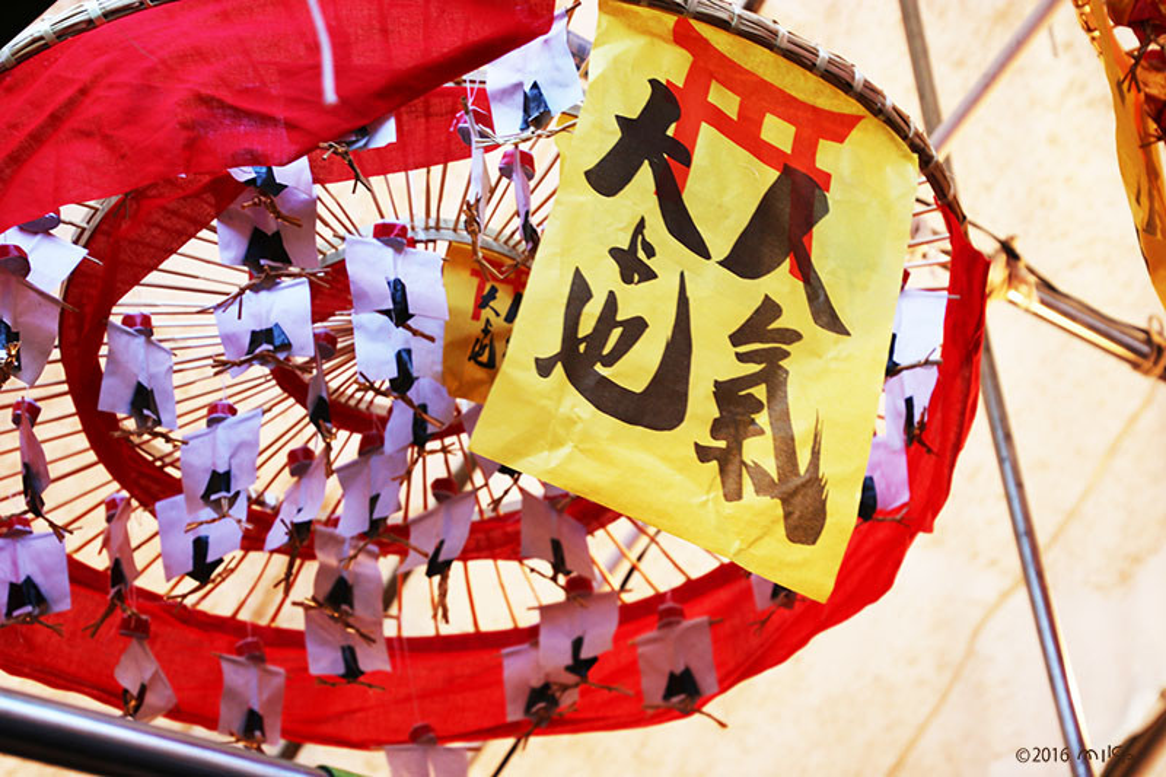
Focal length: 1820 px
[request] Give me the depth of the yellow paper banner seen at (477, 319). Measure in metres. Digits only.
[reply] 2.18
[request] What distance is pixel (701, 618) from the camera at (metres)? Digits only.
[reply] 2.41
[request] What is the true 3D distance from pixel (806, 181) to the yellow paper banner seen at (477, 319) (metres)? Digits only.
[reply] 0.45
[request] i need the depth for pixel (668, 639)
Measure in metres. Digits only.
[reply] 2.41
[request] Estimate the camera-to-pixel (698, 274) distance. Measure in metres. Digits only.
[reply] 1.88
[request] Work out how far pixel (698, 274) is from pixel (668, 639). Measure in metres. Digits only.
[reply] 0.69
